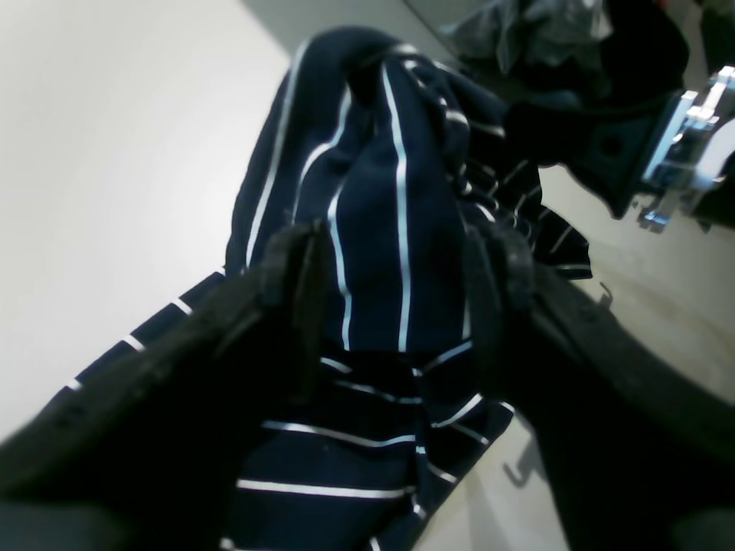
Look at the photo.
How far off is the point at (141, 80) from whoever took this picture? Tell me briefly. The range from the camera to the point at (141, 80) is 273 mm.
How far off is the point at (86, 282) from whoever took this picture? Tell me briefly. The range from the camera to the point at (86, 282) is 208 mm.
How far off is the point at (166, 293) from whoever took this picture? Tell me briefly. The range from the camera to the point at (166, 293) is 215 mm.
How far off is the point at (172, 258) from whoever took this picture? Tell me briefly. The range from the camera to the point at (172, 258) is 225 mm.
How far off is the point at (38, 53) from whoever took this picture? Tell me briefly. The range from the camera to the point at (38, 53) is 261 mm.
How far off is the point at (69, 177) from whoever took this picture? Tell me briefly. The range from the camera to the point at (69, 177) is 230 mm.
